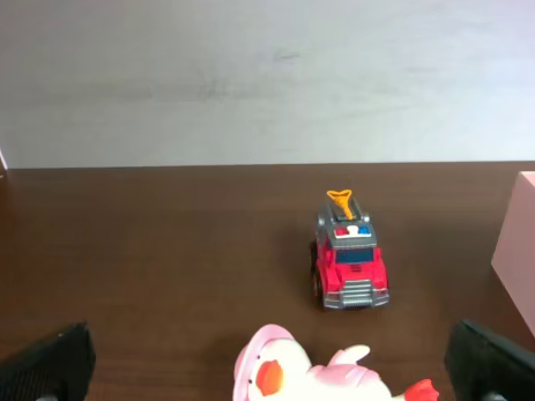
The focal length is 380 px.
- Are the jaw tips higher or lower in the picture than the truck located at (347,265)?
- Lower.
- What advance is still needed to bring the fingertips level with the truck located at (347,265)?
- 20.3 centimeters.
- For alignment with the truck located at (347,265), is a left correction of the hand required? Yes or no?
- No.
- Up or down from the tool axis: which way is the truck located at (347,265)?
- Down.
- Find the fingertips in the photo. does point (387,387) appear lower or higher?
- Lower.
